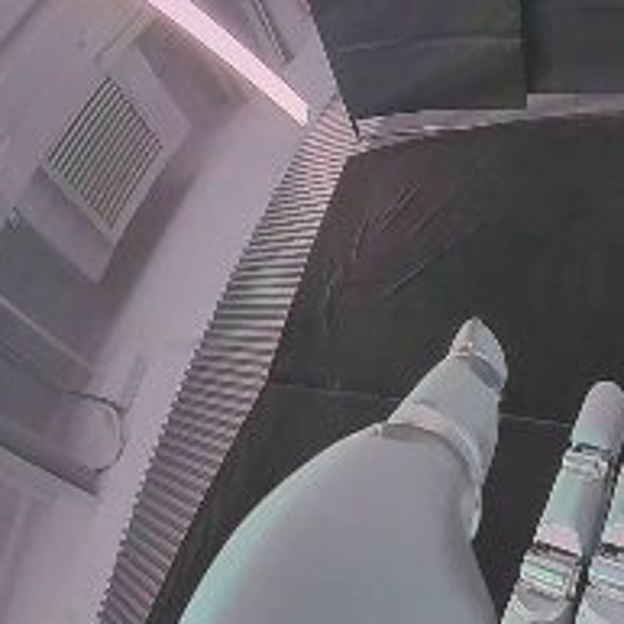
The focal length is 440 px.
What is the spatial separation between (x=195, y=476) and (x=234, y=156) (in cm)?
146.8

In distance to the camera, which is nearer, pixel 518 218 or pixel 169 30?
pixel 518 218

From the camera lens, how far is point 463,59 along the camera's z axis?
1.160m

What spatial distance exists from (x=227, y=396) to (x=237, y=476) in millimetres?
303

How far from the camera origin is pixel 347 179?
1584 millimetres

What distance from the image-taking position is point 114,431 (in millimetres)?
1883

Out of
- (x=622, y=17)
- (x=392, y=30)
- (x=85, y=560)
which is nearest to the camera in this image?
(x=622, y=17)

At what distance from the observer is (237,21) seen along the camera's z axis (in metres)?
2.569

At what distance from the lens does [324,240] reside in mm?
1500

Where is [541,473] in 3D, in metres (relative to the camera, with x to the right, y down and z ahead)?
(0.407, 0.222, 0.686)

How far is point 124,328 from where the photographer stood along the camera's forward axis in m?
2.254

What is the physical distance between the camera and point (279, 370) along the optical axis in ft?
4.457

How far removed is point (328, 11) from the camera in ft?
4.287

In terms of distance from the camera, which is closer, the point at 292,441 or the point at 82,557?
the point at 292,441

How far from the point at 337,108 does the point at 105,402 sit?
4.826ft

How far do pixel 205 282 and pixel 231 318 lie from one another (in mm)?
338

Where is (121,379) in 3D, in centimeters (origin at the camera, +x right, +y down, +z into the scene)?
(-90.0, 20.6, 204.1)

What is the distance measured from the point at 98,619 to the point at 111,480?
1.569 feet

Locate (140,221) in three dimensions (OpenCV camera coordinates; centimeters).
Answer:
(-96.6, -43.2, 251.0)

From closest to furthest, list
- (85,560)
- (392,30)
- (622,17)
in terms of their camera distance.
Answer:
(622,17)
(392,30)
(85,560)

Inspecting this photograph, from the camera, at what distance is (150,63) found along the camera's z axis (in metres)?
2.306

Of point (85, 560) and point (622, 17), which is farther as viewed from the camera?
point (85, 560)

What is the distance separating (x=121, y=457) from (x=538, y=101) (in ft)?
6.012
